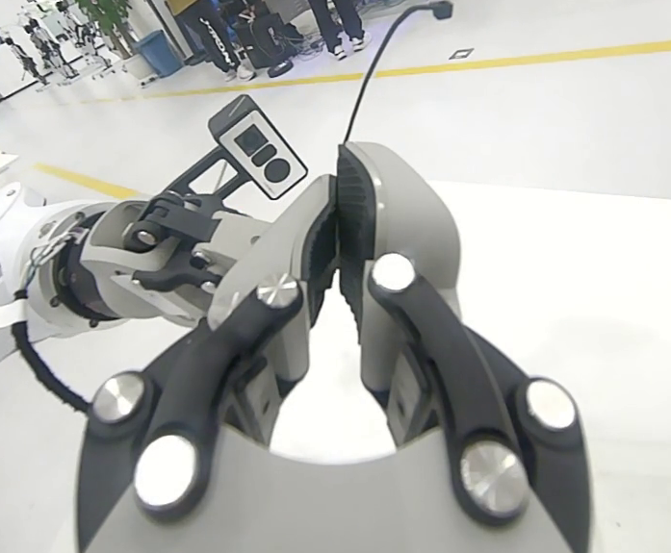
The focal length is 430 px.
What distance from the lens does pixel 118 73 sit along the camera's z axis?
218.74 inches

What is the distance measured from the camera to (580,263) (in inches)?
17.72

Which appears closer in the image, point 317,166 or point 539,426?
point 539,426

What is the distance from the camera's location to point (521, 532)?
0.209 ft

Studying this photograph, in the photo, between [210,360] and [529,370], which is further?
[529,370]

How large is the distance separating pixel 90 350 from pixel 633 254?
6.483 ft

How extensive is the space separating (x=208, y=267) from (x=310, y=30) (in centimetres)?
424.2

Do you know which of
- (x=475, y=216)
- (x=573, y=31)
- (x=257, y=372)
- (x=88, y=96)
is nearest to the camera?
(x=257, y=372)

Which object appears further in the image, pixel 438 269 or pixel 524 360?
pixel 524 360

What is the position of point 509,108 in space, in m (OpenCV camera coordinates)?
(0.800, -0.774, 1.829)

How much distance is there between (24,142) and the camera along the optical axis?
472.1 centimetres

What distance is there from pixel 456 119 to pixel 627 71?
725 millimetres

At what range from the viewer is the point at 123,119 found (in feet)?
13.710

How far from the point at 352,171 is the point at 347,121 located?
7.993 feet

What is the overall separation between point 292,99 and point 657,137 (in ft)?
7.429

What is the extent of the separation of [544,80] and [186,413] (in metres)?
2.254

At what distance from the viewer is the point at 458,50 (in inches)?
95.38

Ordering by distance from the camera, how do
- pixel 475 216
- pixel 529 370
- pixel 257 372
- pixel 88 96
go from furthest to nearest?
1. pixel 88 96
2. pixel 475 216
3. pixel 529 370
4. pixel 257 372

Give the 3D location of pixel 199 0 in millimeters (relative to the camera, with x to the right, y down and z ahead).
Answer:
(-1322, -2657, 3607)

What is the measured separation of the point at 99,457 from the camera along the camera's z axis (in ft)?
0.234

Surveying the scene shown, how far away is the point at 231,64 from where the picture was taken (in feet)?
12.874

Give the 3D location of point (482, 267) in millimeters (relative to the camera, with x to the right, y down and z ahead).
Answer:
(166, -16, 495)

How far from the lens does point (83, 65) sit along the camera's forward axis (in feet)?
18.594
